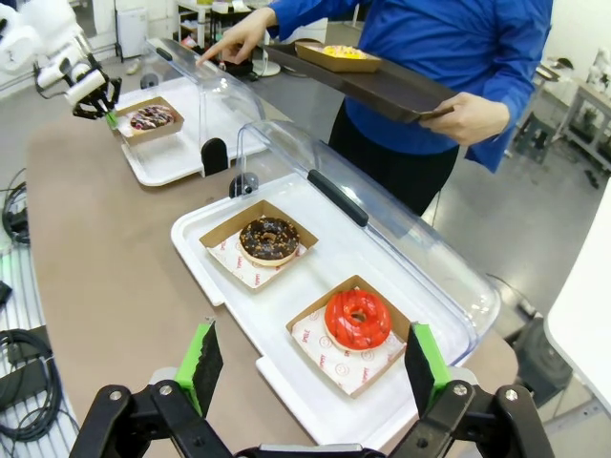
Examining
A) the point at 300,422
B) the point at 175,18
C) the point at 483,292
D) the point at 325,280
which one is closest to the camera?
the point at 483,292

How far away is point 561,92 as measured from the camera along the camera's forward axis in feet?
12.380

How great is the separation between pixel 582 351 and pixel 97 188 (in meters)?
1.035

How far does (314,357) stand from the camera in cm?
42.5

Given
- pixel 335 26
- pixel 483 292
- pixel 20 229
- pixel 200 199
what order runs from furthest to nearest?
1. pixel 335 26
2. pixel 20 229
3. pixel 200 199
4. pixel 483 292

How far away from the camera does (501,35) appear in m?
0.499

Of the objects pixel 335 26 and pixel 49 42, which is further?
pixel 335 26

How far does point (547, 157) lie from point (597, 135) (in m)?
1.495

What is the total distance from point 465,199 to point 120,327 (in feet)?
7.685

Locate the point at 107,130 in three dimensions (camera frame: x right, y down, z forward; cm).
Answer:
(-51.1, -27.2, 75.7)

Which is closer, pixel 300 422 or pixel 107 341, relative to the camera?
pixel 300 422

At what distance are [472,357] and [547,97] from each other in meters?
5.384

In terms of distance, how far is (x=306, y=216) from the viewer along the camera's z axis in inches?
24.34

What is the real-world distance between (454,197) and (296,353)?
216.5cm

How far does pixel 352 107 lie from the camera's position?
2.738 feet

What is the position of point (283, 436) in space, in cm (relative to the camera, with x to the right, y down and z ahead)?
(-2.8, 24.4, 37.1)

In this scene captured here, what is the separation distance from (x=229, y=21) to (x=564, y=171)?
3652 millimetres

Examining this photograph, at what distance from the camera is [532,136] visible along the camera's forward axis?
9.453 feet

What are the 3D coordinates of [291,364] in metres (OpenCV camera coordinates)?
(-0.019, 0.168, 0.431)

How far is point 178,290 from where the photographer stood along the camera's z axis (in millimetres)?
491

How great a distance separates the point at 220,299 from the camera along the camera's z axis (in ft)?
1.512

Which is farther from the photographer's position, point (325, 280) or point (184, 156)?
point (184, 156)

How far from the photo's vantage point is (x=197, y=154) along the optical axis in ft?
2.322
